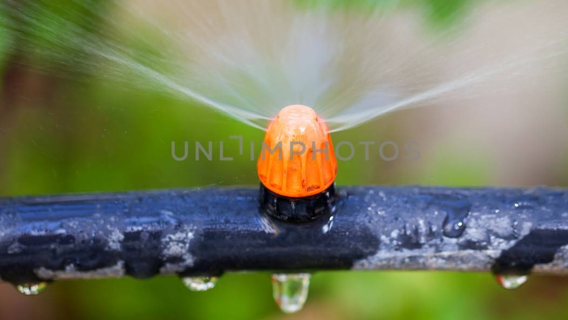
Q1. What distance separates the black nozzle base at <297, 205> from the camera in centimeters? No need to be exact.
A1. 22 centimeters

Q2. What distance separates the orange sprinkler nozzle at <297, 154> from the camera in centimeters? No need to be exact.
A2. 22 centimeters

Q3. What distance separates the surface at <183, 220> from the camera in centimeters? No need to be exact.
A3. 22 centimeters

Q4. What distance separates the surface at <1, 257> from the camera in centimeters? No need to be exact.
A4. 22 centimeters

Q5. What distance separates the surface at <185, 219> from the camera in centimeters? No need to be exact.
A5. 22 centimeters

